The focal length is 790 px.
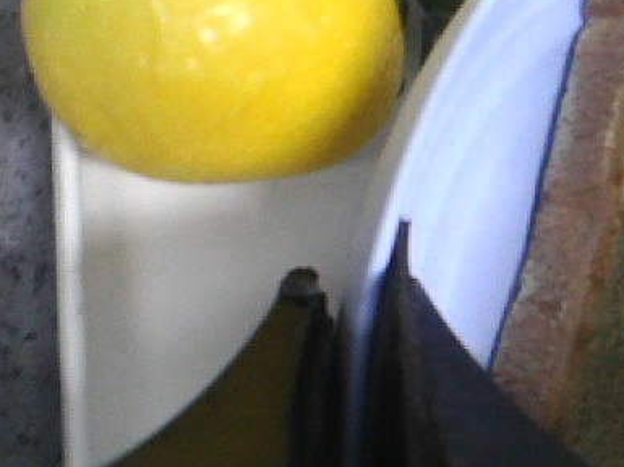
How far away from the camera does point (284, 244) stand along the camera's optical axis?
19.1 cm

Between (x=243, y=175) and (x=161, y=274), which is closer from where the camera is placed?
(x=243, y=175)

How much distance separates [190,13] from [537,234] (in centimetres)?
8.8

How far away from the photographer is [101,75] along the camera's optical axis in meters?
0.12

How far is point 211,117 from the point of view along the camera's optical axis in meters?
0.13

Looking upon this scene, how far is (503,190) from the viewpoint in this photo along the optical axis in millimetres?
166

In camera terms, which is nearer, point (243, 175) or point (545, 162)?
point (243, 175)

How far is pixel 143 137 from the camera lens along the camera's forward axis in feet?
0.44

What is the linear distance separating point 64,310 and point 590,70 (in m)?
0.12

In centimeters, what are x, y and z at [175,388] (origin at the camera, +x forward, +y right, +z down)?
(17.1, -2.8, 3.1)

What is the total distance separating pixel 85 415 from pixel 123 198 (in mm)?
44

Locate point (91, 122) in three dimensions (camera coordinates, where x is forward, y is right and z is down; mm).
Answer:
(132, -36, -18)

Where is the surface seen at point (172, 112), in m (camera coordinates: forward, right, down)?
(0.129, -0.023, -0.020)

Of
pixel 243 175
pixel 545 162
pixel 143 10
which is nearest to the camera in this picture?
pixel 143 10

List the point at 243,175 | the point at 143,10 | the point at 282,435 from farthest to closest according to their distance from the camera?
1. the point at 243,175
2. the point at 143,10
3. the point at 282,435

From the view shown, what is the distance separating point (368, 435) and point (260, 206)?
0.09 metres

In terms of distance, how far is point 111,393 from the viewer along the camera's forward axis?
163 mm

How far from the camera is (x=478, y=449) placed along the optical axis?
7.5 cm

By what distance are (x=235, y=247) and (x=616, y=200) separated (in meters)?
0.08

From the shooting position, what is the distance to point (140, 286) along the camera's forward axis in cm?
17.0

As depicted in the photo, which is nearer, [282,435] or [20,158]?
[282,435]

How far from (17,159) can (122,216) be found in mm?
23

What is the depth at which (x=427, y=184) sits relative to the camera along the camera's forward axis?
0.498 feet
